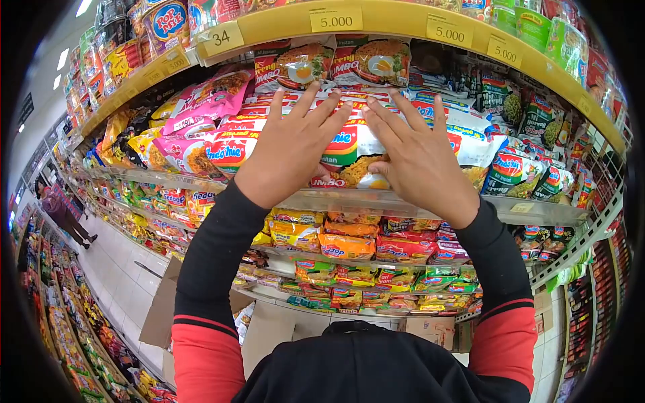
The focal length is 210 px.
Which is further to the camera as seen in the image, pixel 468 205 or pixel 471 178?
pixel 471 178

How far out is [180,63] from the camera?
19.0cm

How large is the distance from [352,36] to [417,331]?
1322 millimetres

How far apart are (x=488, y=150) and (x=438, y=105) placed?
0.090 metres

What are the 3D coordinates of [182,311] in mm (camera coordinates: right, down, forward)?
(-188, 150, 193)

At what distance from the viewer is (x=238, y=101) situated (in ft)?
0.934

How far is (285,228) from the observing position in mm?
461

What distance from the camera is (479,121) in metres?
0.229

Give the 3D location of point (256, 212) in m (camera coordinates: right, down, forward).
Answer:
(-0.067, 0.014, 0.192)

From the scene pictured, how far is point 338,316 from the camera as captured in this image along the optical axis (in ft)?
4.132

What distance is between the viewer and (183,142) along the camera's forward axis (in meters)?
0.274

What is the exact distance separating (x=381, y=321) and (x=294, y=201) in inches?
49.87

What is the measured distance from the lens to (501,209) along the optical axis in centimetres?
26.3

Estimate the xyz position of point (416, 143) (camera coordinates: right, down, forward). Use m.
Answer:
(0.093, -0.056, 0.192)

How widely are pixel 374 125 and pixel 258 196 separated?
0.481ft

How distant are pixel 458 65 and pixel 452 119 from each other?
7.84 inches

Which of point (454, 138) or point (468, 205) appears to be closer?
point (468, 205)

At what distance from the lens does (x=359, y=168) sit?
0.248m

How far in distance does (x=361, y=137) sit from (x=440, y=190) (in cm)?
10.5

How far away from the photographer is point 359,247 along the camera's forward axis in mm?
423
